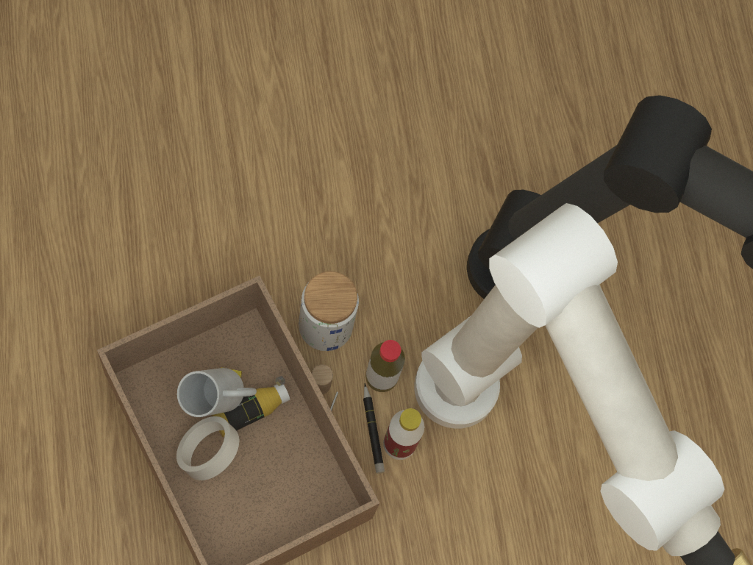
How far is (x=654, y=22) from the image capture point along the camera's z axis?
247.0 centimetres

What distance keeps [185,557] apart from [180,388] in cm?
25.3

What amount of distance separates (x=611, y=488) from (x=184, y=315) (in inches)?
28.14

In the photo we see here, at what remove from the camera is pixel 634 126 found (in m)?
1.752

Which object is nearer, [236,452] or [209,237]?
[236,452]

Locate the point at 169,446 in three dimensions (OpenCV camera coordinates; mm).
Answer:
(-309, 245, 2143)

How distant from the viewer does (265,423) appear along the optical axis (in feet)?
7.112

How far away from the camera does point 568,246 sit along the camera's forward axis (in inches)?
62.25

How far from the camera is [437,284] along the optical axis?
2.271 m

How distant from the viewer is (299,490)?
2.138 metres

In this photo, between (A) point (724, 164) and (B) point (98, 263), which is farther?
(B) point (98, 263)

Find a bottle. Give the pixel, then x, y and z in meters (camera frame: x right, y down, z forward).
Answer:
(255, 407), at (-0.179, 0.185, 2.132)

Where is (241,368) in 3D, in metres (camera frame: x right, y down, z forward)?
(-0.206, 0.132, 2.193)

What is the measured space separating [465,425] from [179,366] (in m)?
0.445

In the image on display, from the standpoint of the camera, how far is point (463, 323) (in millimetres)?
2051

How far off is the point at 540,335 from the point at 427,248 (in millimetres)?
225

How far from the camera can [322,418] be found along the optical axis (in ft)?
6.923

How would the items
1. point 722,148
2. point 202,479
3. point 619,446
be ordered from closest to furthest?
1. point 619,446
2. point 202,479
3. point 722,148
